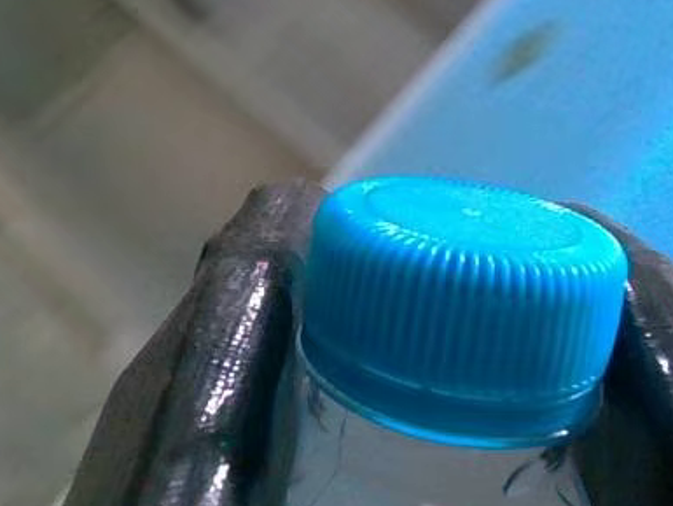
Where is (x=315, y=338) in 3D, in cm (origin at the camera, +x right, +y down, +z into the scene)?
(-0.2, 0.8, 6.7)

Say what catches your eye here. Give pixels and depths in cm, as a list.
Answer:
- cap (465, 302): 5.9 cm

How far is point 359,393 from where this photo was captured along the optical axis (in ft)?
0.21

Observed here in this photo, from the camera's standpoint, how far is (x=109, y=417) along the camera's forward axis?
0.06 m

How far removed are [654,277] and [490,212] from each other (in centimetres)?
1.9

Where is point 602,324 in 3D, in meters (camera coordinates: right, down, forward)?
(0.024, 0.006, 0.063)

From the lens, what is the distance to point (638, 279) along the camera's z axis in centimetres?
7.2

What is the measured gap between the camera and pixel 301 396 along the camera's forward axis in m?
0.07

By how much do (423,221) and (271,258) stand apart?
0.02 m

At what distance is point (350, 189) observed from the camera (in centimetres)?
7.2

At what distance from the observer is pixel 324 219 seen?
67mm

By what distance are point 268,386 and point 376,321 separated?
11mm

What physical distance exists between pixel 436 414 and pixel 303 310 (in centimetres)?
1.6

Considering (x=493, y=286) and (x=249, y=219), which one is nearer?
(x=493, y=286)

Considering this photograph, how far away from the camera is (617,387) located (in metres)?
0.07

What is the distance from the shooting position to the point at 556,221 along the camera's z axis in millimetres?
71
